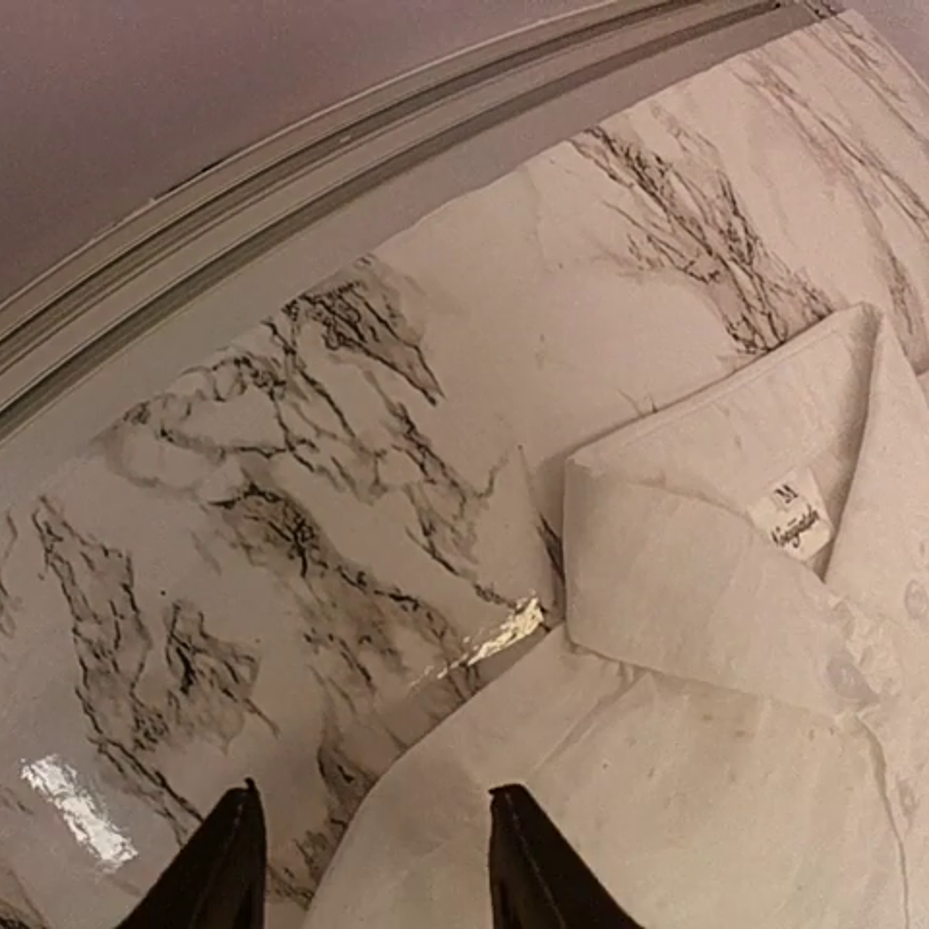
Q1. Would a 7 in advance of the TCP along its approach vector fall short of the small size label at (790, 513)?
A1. No.

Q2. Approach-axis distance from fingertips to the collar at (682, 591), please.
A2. 2.6 in ahead.

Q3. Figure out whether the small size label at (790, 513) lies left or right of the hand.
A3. I'm going with right.

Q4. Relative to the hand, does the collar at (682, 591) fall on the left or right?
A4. I'd say right.

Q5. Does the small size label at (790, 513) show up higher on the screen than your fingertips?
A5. Yes.

